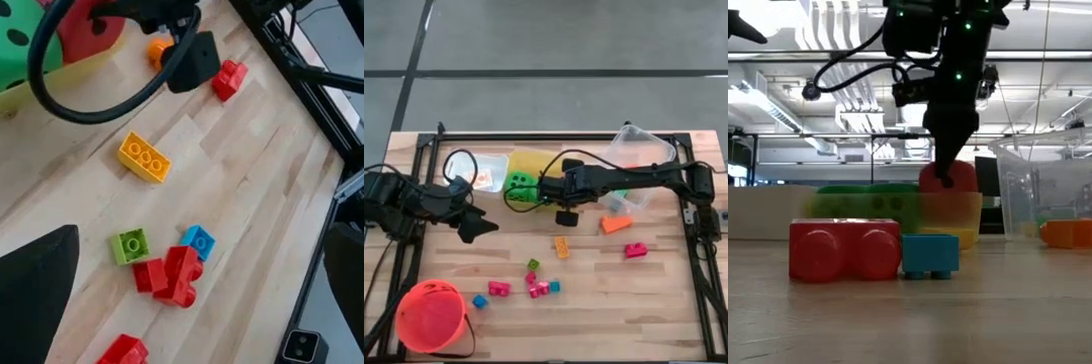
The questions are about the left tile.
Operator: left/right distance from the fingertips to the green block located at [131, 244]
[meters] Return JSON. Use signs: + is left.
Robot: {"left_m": 0.050}
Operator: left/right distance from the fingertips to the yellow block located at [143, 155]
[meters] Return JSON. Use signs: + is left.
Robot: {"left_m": 0.041}
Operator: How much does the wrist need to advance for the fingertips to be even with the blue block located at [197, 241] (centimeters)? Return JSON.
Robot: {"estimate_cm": 25.9}
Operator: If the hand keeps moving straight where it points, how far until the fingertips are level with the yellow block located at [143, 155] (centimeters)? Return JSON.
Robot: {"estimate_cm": 28.8}
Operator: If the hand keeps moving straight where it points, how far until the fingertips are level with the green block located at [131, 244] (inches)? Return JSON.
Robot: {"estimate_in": 8.7}
